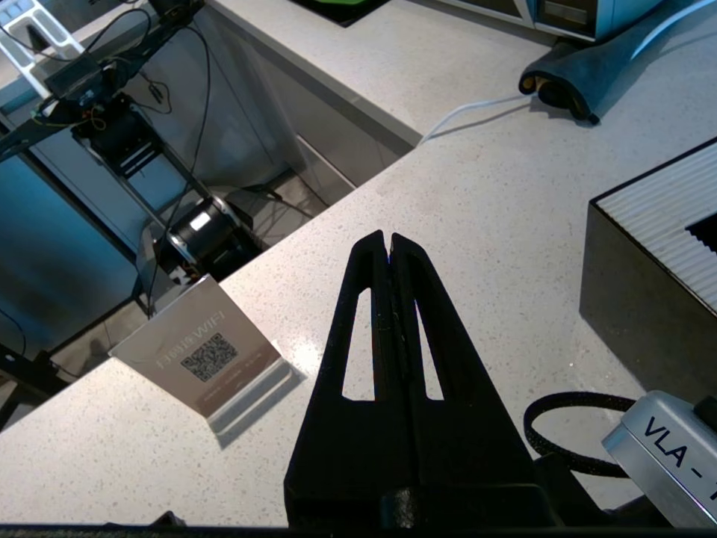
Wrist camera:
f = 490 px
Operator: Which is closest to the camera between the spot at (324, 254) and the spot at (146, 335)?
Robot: spot at (146, 335)
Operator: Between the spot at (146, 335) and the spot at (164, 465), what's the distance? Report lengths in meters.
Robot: 0.171
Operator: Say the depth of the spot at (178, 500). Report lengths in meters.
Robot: 0.455
